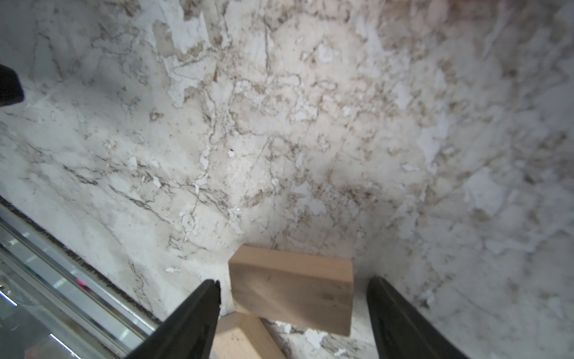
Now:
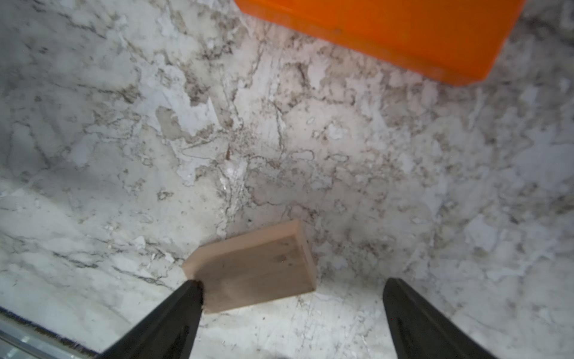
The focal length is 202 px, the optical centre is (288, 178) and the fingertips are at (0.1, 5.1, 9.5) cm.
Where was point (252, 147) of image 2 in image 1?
[238, 69]
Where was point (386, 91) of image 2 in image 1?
[386, 5]
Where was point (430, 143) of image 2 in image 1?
[432, 73]
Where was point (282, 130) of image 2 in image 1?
[270, 50]
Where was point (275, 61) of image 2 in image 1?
out of view
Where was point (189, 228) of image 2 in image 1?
[176, 153]
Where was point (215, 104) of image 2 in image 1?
[207, 19]
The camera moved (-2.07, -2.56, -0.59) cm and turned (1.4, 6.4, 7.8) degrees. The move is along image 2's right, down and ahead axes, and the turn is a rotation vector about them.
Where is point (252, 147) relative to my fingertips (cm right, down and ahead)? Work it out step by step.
Same point in image 1: (238, 69)
Lens distortion: small
Corrected for the turn = (238, 69) rotated by (-1.4, -6.4, -7.8) degrees = (200, 81)
Shift in y = 81 - 147 = -66 px
Pixels from centre = 81 - 178 = -97 px
Depth = (focal length · move down - pixels from centre · move ahead) / shift = (202 · (-2.56) - (-97) · (-0.59)) / (-66) = (-517.12 - 57.23) / (-66) = -574.35 / (-66) = 8.7 cm
Right of the camera = (x - centre x) · depth / focal length = (252 - 288) · 8.7 / 202 = -1.6 cm
Down from the camera = (y - centre y) · depth / focal length = (147 - 178) · 8.7 / 202 = -1.3 cm
Offset = (right, down, depth) - fingertips = (-1.6, -1.3, 8.7) - (0.1, 5.1, 9.5) = (-1.7, -6.4, -0.8) cm
Is that point where the fingertips would close? no
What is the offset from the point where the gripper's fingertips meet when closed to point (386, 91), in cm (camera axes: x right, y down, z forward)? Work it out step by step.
Same point in image 1: (386, 5)
Lens distortion: small
Corrected for the turn = (386, 5) rotated by (-1.4, -6.4, -7.8) degrees = (336, 10)
Shift in y = 10 - 91 = -81 px
Pixels from centre = 10 - 178 = -168 px
Depth = (focal length · move down - pixels from centre · move ahead) / shift = (202 · (-2.56) - (-168) · (-0.59)) / (-81) = (-517.12 - 99.12) / (-81) = -616.24 / (-81) = 7.6 cm
Right of the camera ≈ 3.7 cm
Down from the camera ≈ -3.1 cm
Offset = (right, down, depth) - fingertips = (3.7, -3.1, 7.6) - (0.1, 5.1, 9.5) = (3.6, -8.2, -1.9) cm
Is that point where the fingertips would close? no
